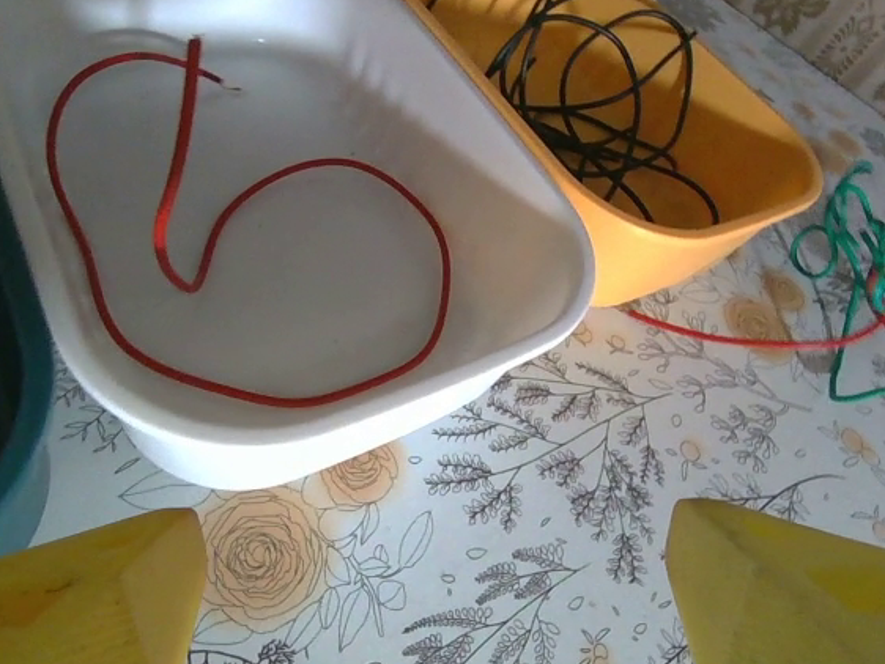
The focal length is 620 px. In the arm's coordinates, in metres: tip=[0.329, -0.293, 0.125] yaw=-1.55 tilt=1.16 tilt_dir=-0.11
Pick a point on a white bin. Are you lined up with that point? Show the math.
White bin: pixel (433, 389)
Going straight down, the gripper lands at: (332, 661)
Gap right in the image ≈ 0.011 m
Gap up in the image ≈ 0.052 m
Image right, in the arm's axes = (cos(yaw), sin(yaw)) = (cos(-1.55), sin(-1.55)) = (0.021, -1.000)
Image up, in the arm's axes = (-sin(yaw), cos(yaw)) = (1.000, 0.021)
Move = gap right × image right + gap up × image up = 0.011 × (0.021, -1.000) + 0.052 × (1.000, 0.021) = (0.052, -0.010) m
New position = tip + move = (0.329, -0.293) + (0.052, -0.010) = (0.381, -0.303) m
Distance to move = √(0.052² + (-0.010)²) = 0.053 m
Lined up (within 0.02 m)? 0.053 ≥ 0.02, so no
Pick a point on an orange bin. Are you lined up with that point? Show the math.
Orange bin: pixel (734, 167)
Going straight down, the gripper lands at: (332, 661)
Gap right in the image ≈ 0.187 m
Gap up in the image ≈ 0.231 m
Image right, in the arm's axes = (cos(yaw), sin(yaw)) = (cos(-1.55), sin(-1.55)) = (0.021, -1.000)
Image up, in the arm's axes = (-sin(yaw), cos(yaw)) = (1.000, 0.021)
Move = gap right × image right + gap up × image up = 0.187 × (0.021, -1.000) + 0.231 × (1.000, 0.021) = (0.235, -0.182) m
New position = tip + move = (0.329, -0.293) + (0.235, -0.182) = (0.564, -0.475) m
Distance to move = √(0.235² + (-0.182)²) = 0.297 m
Lined up (within 0.02 m)? 0.297 ≥ 0.02, so no
